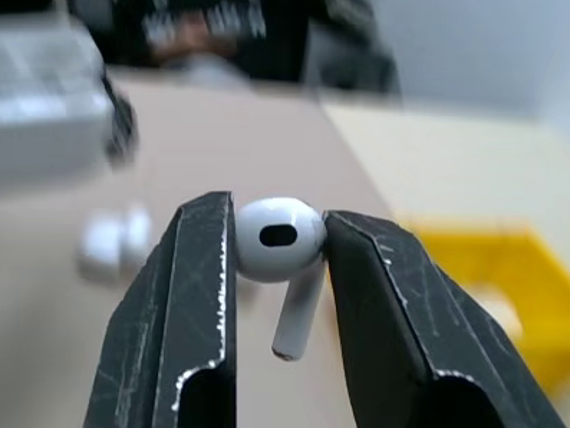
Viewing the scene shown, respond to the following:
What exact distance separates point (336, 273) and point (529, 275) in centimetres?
40.3

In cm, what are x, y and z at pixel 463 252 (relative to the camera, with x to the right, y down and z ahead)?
(13.8, 2.9, 45.6)

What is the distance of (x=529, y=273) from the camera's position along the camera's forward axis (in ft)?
1.481

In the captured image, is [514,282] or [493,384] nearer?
[493,384]

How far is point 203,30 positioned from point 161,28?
0.080 m

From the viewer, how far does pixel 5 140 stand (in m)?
0.163

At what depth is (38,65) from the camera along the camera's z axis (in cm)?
17.5

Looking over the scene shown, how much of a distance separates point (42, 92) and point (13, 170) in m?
0.026

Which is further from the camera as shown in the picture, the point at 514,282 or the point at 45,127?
the point at 514,282

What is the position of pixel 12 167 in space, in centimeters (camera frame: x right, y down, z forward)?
(-8.4, -1.4, 16.9)

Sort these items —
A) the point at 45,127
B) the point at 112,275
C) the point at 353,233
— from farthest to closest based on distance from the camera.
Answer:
the point at 112,275 > the point at 45,127 > the point at 353,233

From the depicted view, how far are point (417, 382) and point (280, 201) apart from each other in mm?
44

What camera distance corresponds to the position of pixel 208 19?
1073mm

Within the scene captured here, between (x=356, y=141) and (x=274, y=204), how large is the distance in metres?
0.603

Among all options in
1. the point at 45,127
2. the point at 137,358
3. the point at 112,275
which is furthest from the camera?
the point at 112,275

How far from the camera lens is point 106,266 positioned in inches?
15.77

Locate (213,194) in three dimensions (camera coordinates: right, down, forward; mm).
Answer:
(-11, -3, 90)

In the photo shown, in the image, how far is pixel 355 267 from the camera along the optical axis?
0.082 meters

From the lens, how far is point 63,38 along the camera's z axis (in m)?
0.182

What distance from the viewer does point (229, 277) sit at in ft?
0.228

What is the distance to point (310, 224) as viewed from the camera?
0.324 ft

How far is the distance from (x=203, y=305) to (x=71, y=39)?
0.494ft

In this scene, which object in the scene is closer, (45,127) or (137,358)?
(137,358)
